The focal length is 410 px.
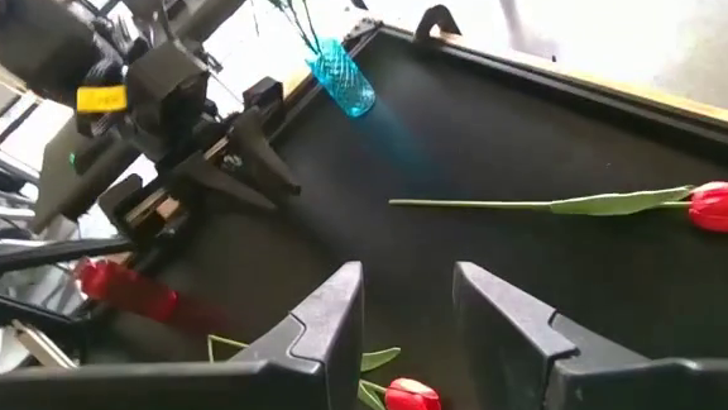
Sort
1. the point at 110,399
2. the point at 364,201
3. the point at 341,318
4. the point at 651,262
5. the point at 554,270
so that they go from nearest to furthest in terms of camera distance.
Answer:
the point at 110,399 → the point at 341,318 → the point at 651,262 → the point at 554,270 → the point at 364,201

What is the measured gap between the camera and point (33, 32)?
11.39 inches

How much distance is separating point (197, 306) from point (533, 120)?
506 millimetres

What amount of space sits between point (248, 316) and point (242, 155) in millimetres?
251

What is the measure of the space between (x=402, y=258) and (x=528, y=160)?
16.9cm

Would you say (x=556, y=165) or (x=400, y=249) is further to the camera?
(x=400, y=249)

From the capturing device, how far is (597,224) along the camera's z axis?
0.350 meters

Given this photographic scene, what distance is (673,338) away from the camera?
0.915 feet

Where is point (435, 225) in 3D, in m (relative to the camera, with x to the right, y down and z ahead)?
(0.078, 0.023, 0.442)

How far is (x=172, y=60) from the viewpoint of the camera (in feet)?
0.981

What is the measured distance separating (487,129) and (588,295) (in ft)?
0.743

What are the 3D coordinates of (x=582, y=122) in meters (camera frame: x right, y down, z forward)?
(0.224, -0.085, 0.413)

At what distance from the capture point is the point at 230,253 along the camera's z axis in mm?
616

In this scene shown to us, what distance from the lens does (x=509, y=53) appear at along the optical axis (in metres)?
0.505

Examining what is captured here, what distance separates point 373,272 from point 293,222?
0.171 m

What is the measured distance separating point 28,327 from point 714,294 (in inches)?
33.44

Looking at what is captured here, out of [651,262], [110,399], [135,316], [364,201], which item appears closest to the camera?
[110,399]

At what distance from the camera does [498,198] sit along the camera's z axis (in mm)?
419

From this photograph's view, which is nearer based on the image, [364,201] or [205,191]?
[205,191]

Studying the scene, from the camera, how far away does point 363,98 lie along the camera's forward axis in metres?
0.617

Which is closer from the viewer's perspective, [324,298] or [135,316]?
[324,298]

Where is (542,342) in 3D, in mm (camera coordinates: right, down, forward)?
(28, 22, 64)

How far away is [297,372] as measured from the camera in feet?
0.145
